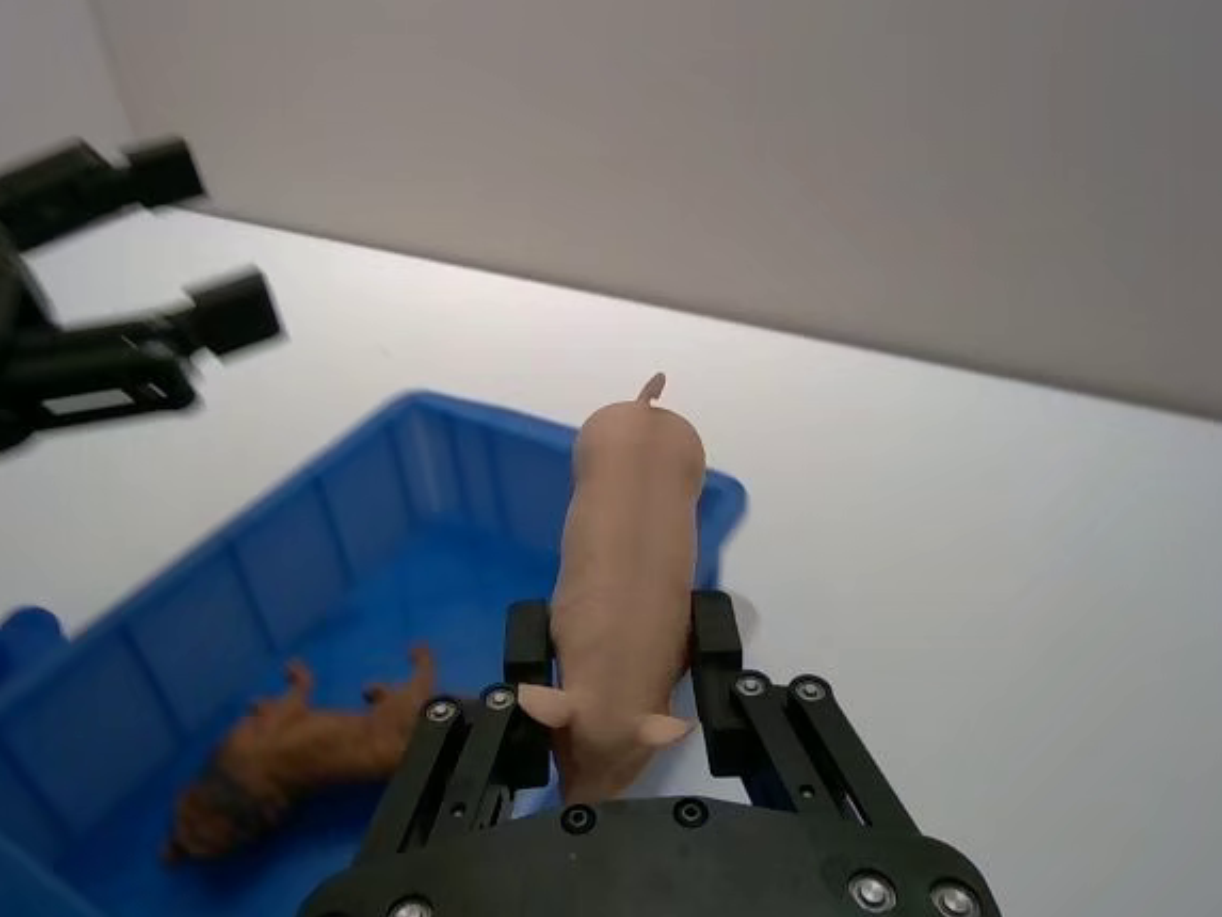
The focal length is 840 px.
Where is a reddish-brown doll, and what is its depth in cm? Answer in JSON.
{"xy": [303, 755], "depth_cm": 28.5}
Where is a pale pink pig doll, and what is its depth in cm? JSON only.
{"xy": [625, 559], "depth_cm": 15.8}
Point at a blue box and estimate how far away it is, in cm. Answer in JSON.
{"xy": [193, 600], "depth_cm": 31.2}
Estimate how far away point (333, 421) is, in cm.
52.2
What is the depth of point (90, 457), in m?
0.50
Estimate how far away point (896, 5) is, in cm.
43.9
